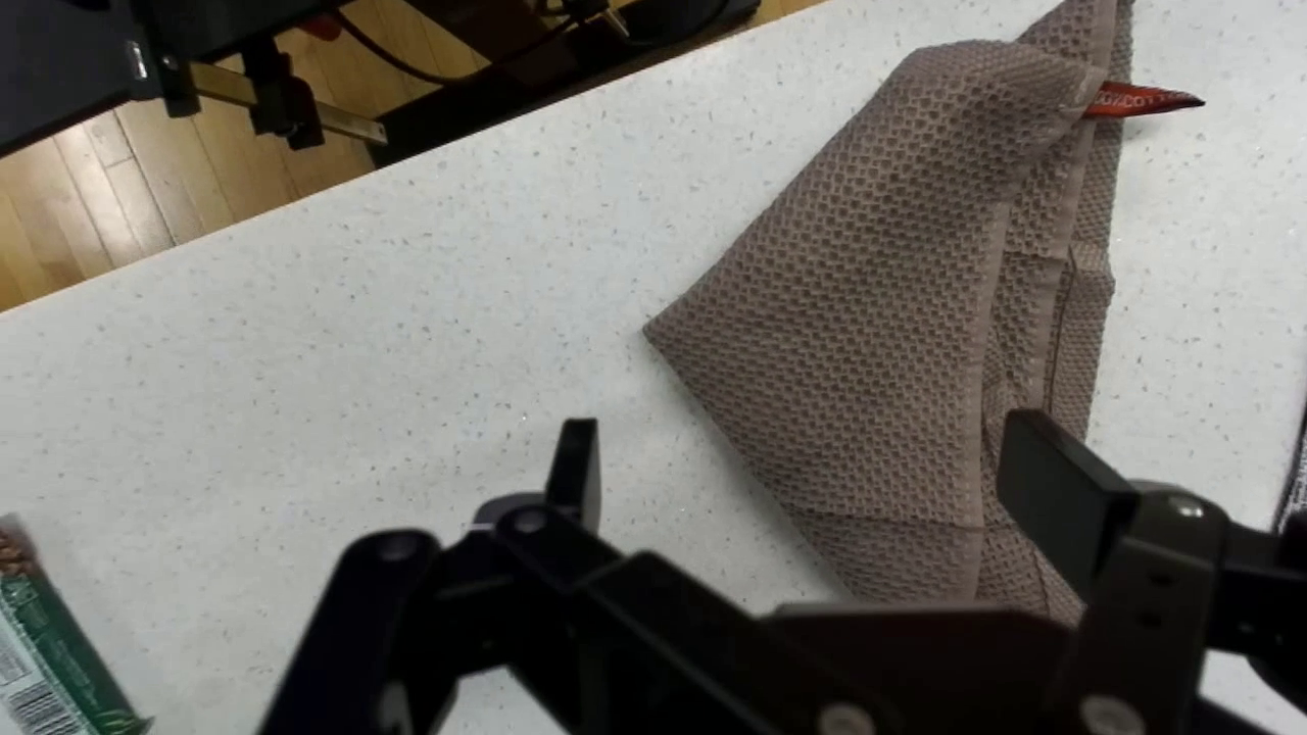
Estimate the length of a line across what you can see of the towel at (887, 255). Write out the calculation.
Physical size: about 23.9 cm
Opposite edges: (847, 588), (912, 52)
Apparent size = sqrt((912 - 847)^2 + (588 - 52)^2) = 540 px
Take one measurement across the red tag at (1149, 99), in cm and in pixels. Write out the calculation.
Physical size: about 4.4 cm
Opposite edges: (1094, 99), (1201, 99)
Apparent size = 1201 - 1094 = 107 px
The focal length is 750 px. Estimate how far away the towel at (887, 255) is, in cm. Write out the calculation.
Depth = focal length * physical size / apparent size = 750 * 23.9 / 540 = 33.2 cm
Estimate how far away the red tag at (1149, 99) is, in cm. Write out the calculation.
Depth = focal length * physical size / apparent size = 750 * 4.4 / 107 = 30.8 cm
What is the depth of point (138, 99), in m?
0.36
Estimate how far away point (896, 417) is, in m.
0.33
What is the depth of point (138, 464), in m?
0.37
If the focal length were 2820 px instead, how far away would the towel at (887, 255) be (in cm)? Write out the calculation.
Depth = focal length * physical size / apparent size = 2820 * 23.9 / 540 = 124.8 cm
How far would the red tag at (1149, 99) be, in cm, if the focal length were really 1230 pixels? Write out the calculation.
Depth = focal length * physical size / apparent size = 1230 * 4.4 / 107 = 50.6 cm
